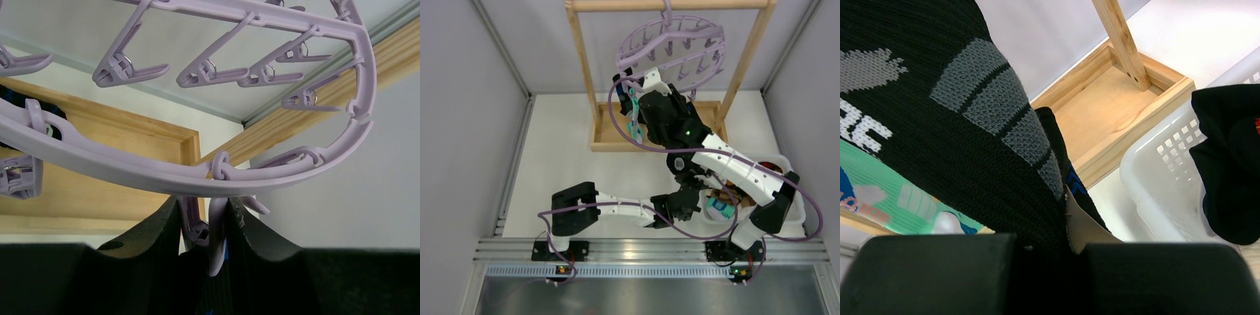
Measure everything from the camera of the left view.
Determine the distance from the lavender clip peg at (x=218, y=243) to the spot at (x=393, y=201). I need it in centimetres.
53.6
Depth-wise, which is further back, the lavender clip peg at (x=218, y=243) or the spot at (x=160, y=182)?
lavender clip peg at (x=218, y=243)
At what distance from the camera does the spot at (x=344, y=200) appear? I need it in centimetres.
58.7
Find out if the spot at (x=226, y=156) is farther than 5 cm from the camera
yes
